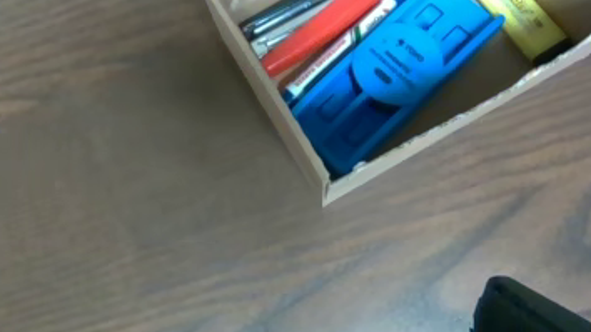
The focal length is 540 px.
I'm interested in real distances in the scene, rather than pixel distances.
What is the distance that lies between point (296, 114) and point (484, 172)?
4.73 inches

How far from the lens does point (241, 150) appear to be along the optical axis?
0.36m

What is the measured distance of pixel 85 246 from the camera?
353 millimetres

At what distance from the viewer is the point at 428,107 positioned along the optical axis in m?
0.36

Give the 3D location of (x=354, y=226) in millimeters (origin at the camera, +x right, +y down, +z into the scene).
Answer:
(35, 36, 349)

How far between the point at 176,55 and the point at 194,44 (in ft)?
0.05

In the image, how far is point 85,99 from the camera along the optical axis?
0.37m

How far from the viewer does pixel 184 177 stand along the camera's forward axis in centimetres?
35.9

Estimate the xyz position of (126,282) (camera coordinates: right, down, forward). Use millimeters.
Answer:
(-111, 76, 348)

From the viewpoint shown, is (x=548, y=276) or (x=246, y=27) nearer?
(x=548, y=276)

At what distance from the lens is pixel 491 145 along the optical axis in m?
0.35

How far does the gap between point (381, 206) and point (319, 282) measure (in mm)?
61

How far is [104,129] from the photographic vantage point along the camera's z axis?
0.37 metres

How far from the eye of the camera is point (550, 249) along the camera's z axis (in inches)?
13.50

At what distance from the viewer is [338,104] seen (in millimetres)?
351

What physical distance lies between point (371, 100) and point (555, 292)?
150mm

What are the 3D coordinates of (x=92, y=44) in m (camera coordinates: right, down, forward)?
(-0.151, -0.090, 0.380)

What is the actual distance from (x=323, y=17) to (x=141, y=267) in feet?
0.67

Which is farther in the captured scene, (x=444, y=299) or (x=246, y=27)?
(x=246, y=27)

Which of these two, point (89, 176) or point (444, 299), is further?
point (89, 176)

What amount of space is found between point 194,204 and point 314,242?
0.266 ft
